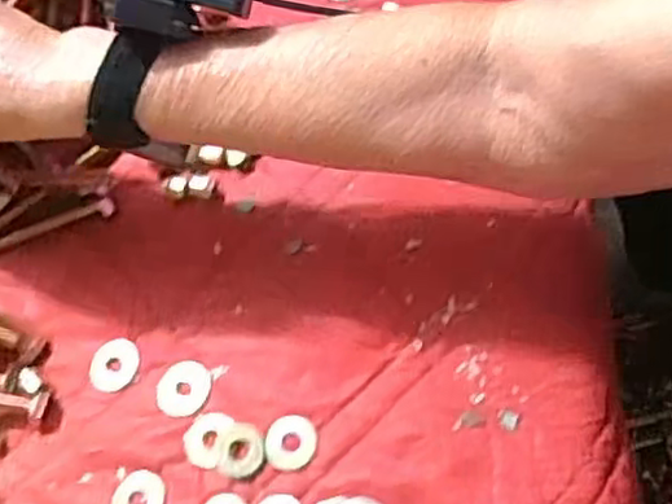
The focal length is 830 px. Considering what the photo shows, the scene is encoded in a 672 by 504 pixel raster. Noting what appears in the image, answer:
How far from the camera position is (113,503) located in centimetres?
42.6

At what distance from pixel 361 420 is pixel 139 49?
8.23 inches

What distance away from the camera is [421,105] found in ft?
1.135

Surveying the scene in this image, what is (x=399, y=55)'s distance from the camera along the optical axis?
0.341 metres

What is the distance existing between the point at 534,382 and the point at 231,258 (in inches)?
6.99

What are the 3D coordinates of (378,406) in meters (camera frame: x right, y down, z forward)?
(0.023, 0.077, 0.431)

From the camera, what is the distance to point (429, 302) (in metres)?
0.450

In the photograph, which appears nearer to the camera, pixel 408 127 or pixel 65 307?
pixel 408 127

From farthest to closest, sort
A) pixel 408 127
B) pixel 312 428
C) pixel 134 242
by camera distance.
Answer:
pixel 134 242 → pixel 312 428 → pixel 408 127

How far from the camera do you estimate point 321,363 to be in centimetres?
44.2

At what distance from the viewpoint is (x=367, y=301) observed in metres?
0.453

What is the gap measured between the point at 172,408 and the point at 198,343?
1.37 inches

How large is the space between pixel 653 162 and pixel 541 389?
0.148 metres

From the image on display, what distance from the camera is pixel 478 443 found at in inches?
16.45

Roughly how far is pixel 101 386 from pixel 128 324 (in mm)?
34

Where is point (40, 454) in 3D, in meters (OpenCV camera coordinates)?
(-0.145, 0.098, 0.443)

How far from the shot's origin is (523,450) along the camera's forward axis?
16.30 inches

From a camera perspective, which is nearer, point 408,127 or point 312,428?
point 408,127

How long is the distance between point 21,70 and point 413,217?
21.3cm

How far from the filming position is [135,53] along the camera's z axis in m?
0.360

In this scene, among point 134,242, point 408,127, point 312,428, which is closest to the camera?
point 408,127

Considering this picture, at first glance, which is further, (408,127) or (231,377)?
(231,377)

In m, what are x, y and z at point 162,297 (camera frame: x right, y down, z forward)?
(-0.092, 0.023, 0.466)
